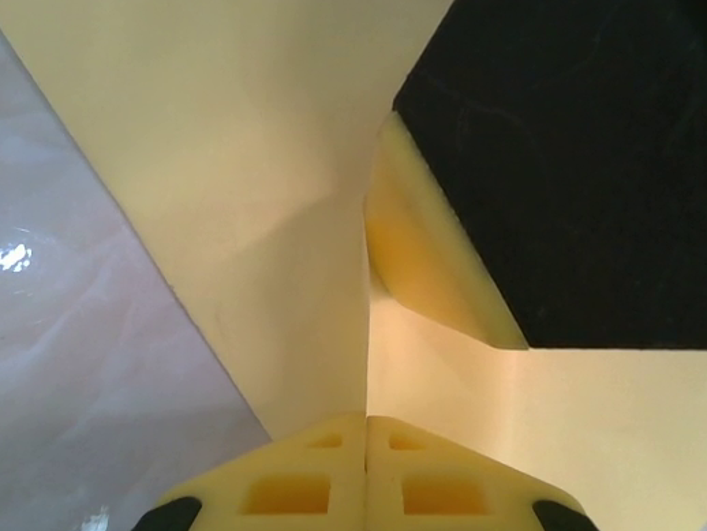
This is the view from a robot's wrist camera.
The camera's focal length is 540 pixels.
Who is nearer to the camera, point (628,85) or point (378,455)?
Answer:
point (628,85)
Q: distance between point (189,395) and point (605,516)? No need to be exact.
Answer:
8 cm
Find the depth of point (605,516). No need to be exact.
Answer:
11 cm
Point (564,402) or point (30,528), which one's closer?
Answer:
point (30,528)
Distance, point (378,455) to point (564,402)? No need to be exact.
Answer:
5 cm
